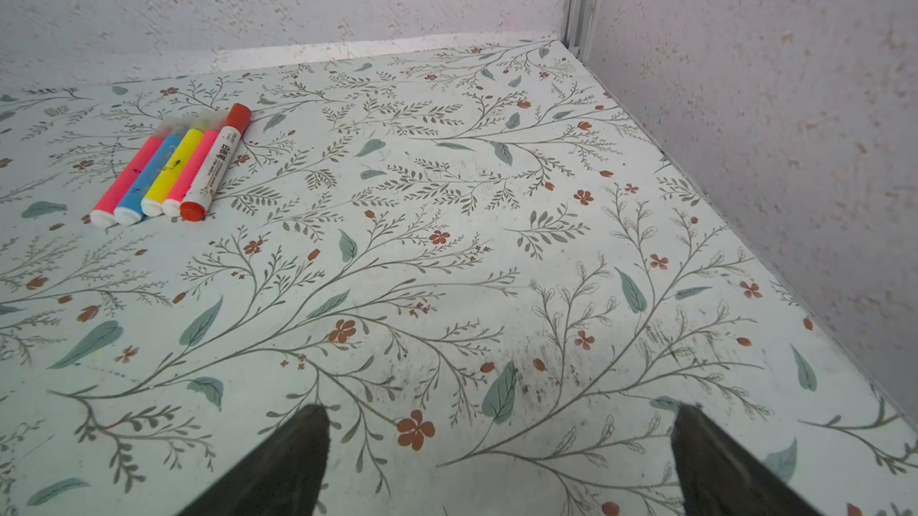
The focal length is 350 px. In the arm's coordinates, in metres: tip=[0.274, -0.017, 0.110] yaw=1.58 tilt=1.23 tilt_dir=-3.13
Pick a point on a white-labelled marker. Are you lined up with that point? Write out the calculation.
White-labelled marker: pixel (216, 163)
Going straight down, the gripper lands at: (500, 495)
Error right in the image ≈ -0.245 m
Error up in the image ≈ 0.220 m
Image right, in the arm's axes = (cos(yaw), sin(yaw)) = (cos(1.58), sin(1.58)) = (-0.009, 1.000)
Image up, in the arm's axes = (-sin(yaw), cos(yaw)) = (-1.000, -0.009)
Move = error right × image right + error up × image up = -0.245 × (-0.009, 1.000) + 0.220 × (-1.000, -0.009) = (-0.218, -0.247) m
New position = tip + move = (0.274, -0.017) + (-0.218, -0.247) = (0.056, -0.264) m
Distance to move = √((-0.218)² + (-0.247)²) = 0.329 m
Lined up (within 0.02 m)? 0.329 ≥ 0.02, so no
